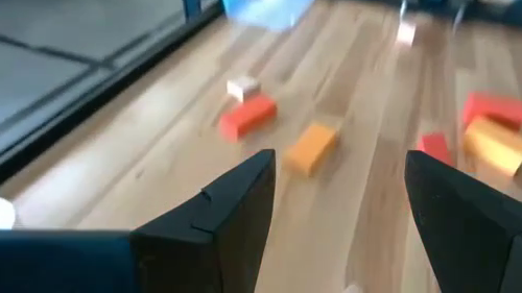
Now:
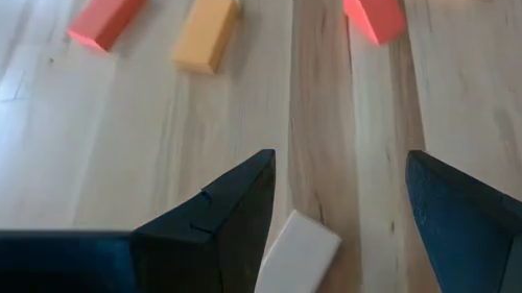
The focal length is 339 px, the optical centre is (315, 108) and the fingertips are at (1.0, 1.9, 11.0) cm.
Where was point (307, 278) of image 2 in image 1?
out of view
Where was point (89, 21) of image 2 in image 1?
[236, 117]
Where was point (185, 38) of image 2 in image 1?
[296, 147]
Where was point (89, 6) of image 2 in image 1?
[238, 108]
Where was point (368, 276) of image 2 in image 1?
out of view
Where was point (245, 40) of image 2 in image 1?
[337, 162]
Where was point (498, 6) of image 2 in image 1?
out of view
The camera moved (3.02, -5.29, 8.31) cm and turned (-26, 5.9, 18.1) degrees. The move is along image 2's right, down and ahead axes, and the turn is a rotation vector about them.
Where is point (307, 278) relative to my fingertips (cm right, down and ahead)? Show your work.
Match in image 1: out of view, so can't triangulate
Depth by eye ≈ 19.1 cm
Right of the camera = (x - centre x) × depth / focal length = (307 - 315) × 19.1 / 339 = -0.5 cm
Down from the camera = (y - centre y) × depth / focal length = (278 - 108) × 19.1 / 339 = 9.6 cm
From the fingertips = (right, down, depth) - fingertips = (-0.5, 9.6, 19.1) - (1.0, 1.9, 11.0) = (-1.5, 7.7, 8.1) cm
If I closed now, would that point be between the fingertips? no
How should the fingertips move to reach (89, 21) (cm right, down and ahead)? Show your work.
Match in image 1: (236, 117)
Lens distortion: small
With the camera's turn undone = (236, 117) rotated by (26, -5.9, -18.1) degrees = (172, -11)
Disparity in x = 172 - 89 = 83 px
Pixels from centre = 172 - 315 = -143 px
Depth = (focal length × move right - pixels from centre × move ahead) / disparity = (339 × 3.02 - (-143) × 8.31) / 83 = (1023.78 - (-1188.33)) / 83 = 2212.11 / 83 = 26.7 cm
Right of the camera ≈ -18.1 cm
Down from the camera ≈ -6.9 cm
From the fingertips = (right, down, depth) - fingertips = (-18.1, -6.9, 26.7) - (1.0, 1.9, 11.0) = (-19.1, -8.8, 15.7) cm
If I closed now, would that point be between the fingertips? no
